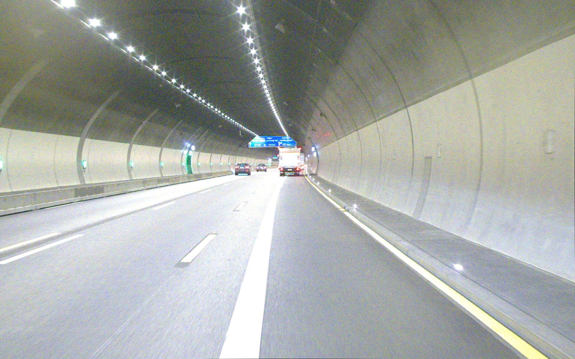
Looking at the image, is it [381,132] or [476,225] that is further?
[381,132]

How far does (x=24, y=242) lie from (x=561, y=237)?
31.3 ft

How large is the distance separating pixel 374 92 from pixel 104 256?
22847 mm

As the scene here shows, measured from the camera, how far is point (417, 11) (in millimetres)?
21184

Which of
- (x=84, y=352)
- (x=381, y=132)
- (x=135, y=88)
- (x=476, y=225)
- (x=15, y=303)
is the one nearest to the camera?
(x=84, y=352)

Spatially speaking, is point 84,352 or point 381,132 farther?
point 381,132

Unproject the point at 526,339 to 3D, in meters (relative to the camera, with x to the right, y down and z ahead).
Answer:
(2.09, 1.42, 8.94)

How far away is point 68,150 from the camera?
59891 mm

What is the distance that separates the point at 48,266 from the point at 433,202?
1283 cm

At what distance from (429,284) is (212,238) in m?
7.69

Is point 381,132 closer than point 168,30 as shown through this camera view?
Yes

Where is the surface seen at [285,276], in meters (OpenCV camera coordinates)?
(-0.01, 1.34, 13.74)

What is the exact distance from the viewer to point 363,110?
46.1 m

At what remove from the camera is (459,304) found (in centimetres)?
1119

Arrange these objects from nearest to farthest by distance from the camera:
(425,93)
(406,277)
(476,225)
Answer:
(406,277), (476,225), (425,93)

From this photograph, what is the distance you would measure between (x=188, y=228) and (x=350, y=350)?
49.0 ft

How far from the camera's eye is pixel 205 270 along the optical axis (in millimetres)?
14615

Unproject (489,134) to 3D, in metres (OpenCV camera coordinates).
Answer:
(3.81, -0.77, 19.12)

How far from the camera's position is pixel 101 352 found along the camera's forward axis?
820cm

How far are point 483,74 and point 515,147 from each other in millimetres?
2140

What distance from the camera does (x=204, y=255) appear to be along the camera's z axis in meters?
16.6

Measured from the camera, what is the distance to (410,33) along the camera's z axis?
76.9 ft

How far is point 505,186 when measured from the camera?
57.5 feet
